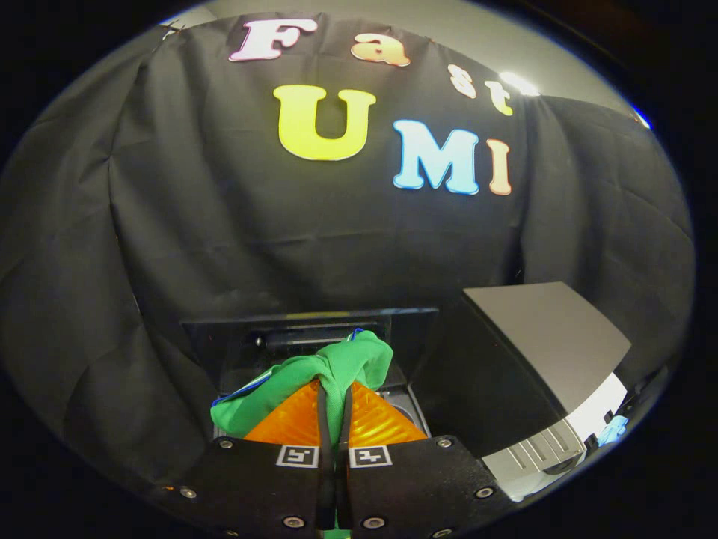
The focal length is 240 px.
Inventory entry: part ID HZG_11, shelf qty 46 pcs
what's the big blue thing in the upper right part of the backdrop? A letter M
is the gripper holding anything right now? Yes, it's pinching a piece of green fabric.
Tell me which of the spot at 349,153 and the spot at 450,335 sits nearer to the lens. The spot at 450,335.
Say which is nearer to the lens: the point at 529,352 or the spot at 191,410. The point at 529,352.
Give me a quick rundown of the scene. A gripper with orange fingers is pinching a piece of green fabric with blue edging in front of an open dark container or machine. A grey and black boxy unit stands to the right. Black cloth hangs behind it all, with colorful letters on it spelling "Fast UMI".
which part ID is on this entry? HZG_11
